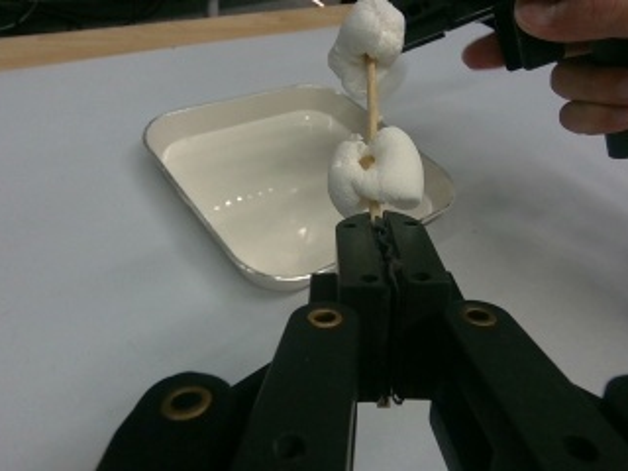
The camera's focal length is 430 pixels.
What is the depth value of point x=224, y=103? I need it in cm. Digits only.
28.3
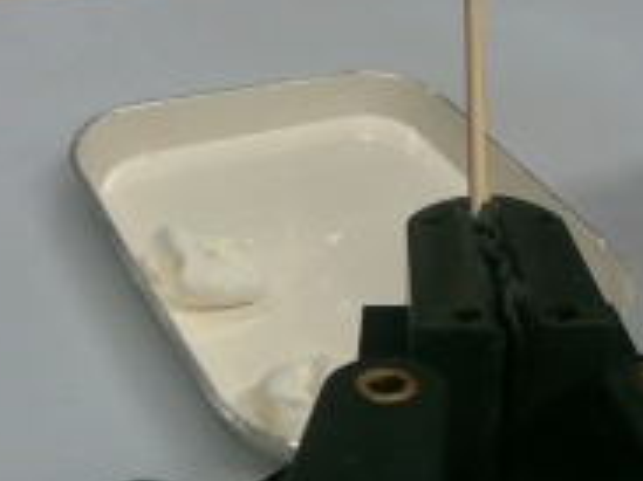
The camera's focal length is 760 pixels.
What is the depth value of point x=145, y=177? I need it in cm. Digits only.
26.8
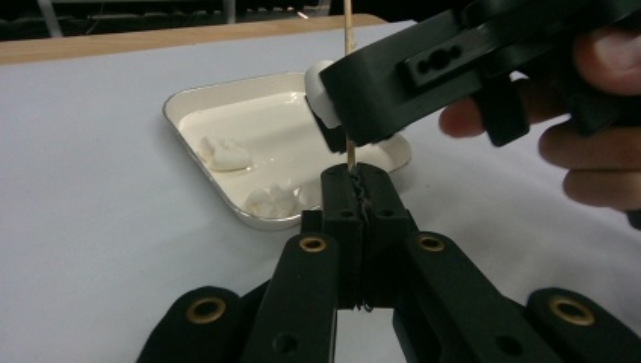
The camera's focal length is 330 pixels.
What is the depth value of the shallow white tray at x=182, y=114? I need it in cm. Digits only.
25.3
